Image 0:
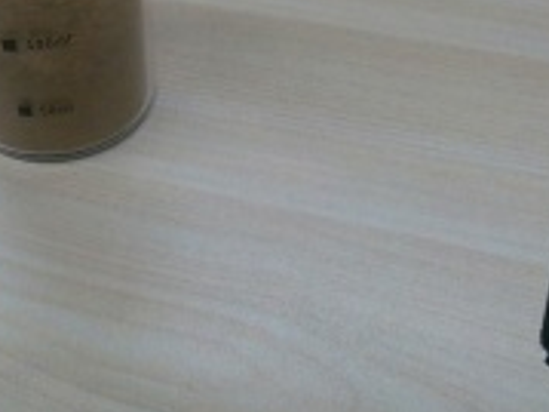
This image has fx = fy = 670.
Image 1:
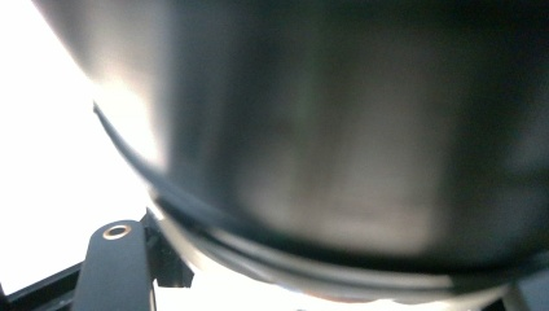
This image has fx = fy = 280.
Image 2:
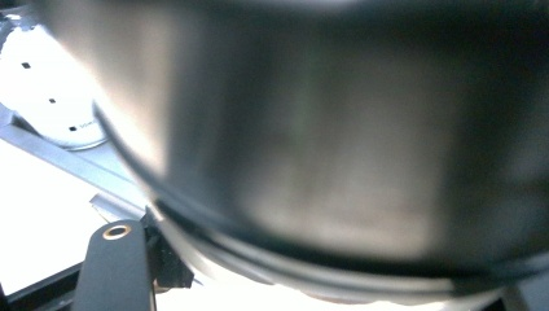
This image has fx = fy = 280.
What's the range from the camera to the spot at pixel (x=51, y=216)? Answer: About 0.290 meters.
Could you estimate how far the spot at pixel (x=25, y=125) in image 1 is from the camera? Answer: Approximately 0.271 meters.
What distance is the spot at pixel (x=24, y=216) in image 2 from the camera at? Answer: I'd say 0.289 meters.
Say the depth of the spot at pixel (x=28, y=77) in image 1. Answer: Approximately 0.314 meters.
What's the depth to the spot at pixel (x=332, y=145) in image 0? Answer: About 0.208 meters from the camera.
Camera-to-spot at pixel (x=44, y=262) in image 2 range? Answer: It's about 0.263 meters away.
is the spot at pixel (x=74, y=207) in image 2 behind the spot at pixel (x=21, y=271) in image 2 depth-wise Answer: Yes
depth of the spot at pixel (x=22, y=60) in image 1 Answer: Roughly 0.332 meters from the viewpoint.
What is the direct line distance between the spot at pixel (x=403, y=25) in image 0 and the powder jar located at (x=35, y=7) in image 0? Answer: My estimate is 0.142 meters.
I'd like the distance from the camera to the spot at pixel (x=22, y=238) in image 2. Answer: The spot at pixel (x=22, y=238) in image 2 sits about 0.274 meters away.
